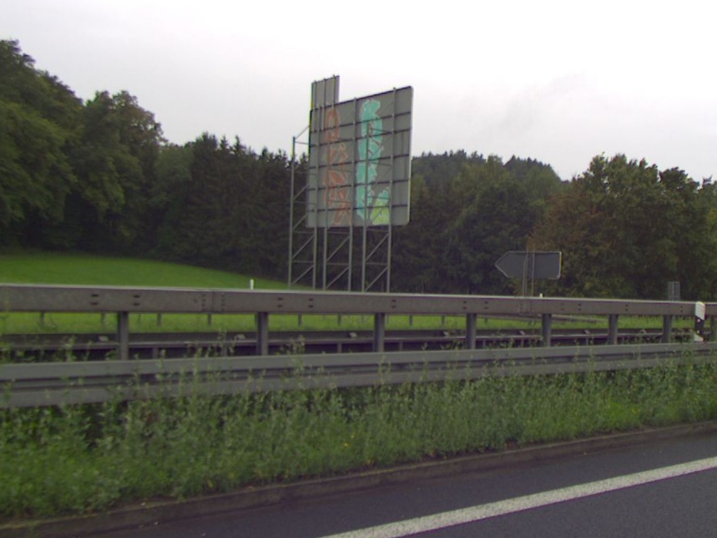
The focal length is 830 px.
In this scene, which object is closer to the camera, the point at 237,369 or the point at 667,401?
the point at 237,369

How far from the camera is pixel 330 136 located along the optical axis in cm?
2733

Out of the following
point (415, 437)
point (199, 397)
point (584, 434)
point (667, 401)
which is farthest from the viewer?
point (667, 401)

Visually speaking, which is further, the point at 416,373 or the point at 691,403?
the point at 691,403

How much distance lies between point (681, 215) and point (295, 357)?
46573 mm

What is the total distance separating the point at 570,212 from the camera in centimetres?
4878

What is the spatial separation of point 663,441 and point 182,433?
19.3ft

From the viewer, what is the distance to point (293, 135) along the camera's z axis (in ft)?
95.0

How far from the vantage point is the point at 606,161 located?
1954 inches

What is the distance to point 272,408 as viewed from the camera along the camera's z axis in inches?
281

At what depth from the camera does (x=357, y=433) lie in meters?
7.30

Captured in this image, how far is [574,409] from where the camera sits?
9018 mm

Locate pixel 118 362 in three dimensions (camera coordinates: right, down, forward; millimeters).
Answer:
(-1829, 694, 6482)

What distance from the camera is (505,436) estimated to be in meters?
8.20

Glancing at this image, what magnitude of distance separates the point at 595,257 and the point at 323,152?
2524 cm

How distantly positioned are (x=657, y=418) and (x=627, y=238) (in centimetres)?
4097

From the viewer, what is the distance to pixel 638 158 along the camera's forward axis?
50.3 meters

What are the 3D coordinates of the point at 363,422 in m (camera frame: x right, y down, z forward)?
(0.05, 1.35, 7.53)

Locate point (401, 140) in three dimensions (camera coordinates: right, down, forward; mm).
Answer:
(1391, -3818, 25899)

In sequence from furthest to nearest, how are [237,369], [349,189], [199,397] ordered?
[349,189] > [237,369] > [199,397]

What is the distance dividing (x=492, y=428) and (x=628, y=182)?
140 feet

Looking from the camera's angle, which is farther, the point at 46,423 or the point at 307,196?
the point at 307,196

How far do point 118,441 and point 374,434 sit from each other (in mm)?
2232
